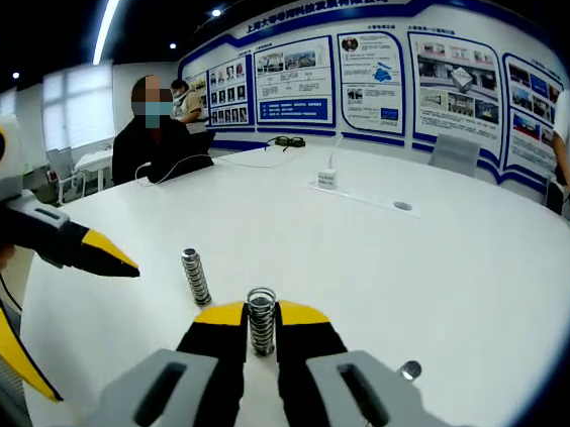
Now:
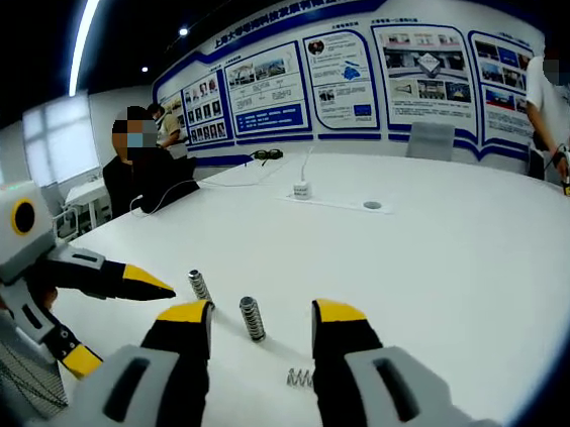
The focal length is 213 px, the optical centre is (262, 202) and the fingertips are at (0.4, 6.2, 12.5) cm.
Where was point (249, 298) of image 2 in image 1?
[261, 297]
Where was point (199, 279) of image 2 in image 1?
[196, 261]
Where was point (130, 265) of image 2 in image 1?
[94, 231]
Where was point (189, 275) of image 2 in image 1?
[183, 254]
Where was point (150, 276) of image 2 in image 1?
[113, 245]
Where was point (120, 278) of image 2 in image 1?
[79, 242]
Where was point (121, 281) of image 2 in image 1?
[80, 245]
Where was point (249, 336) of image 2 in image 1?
[251, 345]
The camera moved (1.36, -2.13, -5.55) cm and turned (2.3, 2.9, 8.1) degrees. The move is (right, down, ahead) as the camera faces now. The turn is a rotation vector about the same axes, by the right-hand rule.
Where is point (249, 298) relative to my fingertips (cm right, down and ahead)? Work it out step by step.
In image 1: (261, 297)
Lens distortion: too large to triangulate
Depth by eye ≈ 16.8 cm
Right of the camera ≈ -1.1 cm
Down from the camera ≈ 8.2 cm
Offset = (right, down, depth) - fingertips = (-1.1, 8.2, 16.8) - (0.4, 6.2, 12.5) = (-1.5, 2.0, 4.3) cm
Would closing now pinch that exact spot? no
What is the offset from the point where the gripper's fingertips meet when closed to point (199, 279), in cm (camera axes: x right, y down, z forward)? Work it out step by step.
In image 1: (196, 261)
Lens distortion: small
Corrected for the turn = (196, 261) rotated by (-2.3, -2.9, -8.1) degrees = (193, 281)
Shift in x = 193 - 199 = -6 px, too small to triangulate
Depth by eye ≈ 21.1 cm
Right of the camera ≈ -6.7 cm
Down from the camera ≈ 8.3 cm
Offset = (right, down, depth) - fingertips = (-6.7, 8.3, 21.1) - (0.4, 6.2, 12.5) = (-7.1, 2.1, 8.6) cm
Would closing now pinch that exact spot? no
